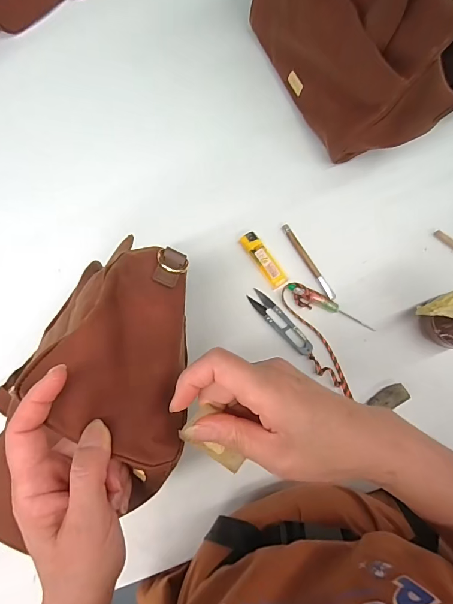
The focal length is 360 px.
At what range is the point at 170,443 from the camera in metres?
0.243

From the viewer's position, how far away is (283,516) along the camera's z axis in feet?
1.092

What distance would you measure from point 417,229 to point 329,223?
109 millimetres

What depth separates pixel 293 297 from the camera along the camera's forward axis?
17.95 inches

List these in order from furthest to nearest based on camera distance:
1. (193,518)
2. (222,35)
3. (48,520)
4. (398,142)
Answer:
1. (222,35)
2. (193,518)
3. (398,142)
4. (48,520)

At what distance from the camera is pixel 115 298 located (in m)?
0.289

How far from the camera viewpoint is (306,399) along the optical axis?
20.9cm

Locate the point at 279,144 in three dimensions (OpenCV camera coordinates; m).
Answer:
(0.073, -0.218, 0.501)

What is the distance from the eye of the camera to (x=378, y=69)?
0.359 m

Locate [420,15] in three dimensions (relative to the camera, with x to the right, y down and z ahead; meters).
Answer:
(0.166, -0.246, 0.311)

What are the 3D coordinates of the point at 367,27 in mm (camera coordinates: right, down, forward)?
(136, -264, 349)

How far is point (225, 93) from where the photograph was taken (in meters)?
0.523

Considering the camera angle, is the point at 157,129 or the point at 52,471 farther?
the point at 157,129

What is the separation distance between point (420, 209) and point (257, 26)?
0.322 meters

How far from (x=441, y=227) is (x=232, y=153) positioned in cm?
29.7

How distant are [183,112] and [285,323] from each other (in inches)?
13.63

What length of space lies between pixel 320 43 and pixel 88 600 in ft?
1.741

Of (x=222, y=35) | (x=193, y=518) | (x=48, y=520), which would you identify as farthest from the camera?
(x=222, y=35)

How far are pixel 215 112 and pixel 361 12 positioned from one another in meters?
0.230

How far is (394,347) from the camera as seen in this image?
437 mm

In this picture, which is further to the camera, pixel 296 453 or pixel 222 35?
pixel 222 35

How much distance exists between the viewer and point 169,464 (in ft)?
0.784

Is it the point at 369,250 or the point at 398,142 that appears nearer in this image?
the point at 398,142
